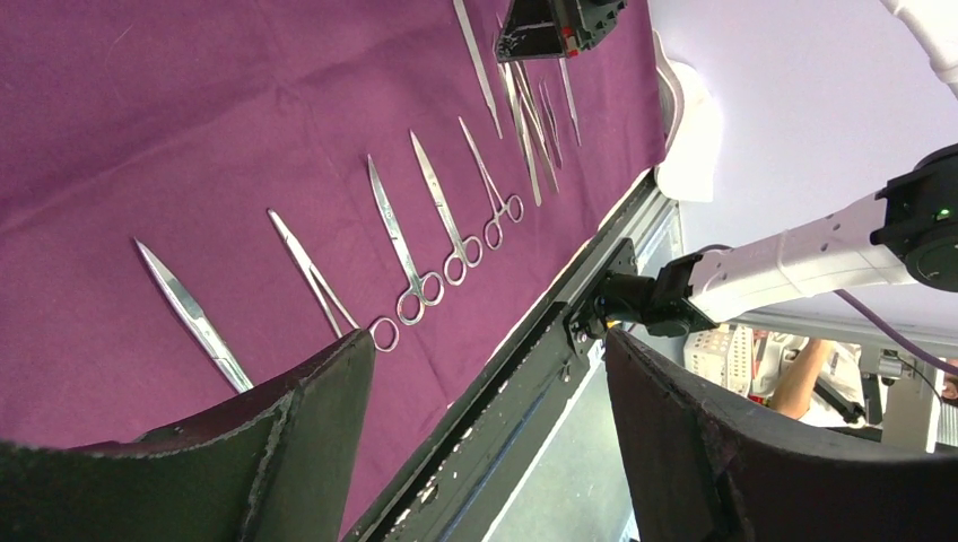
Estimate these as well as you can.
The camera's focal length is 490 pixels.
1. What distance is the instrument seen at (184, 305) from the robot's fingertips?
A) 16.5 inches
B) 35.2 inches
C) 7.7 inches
C
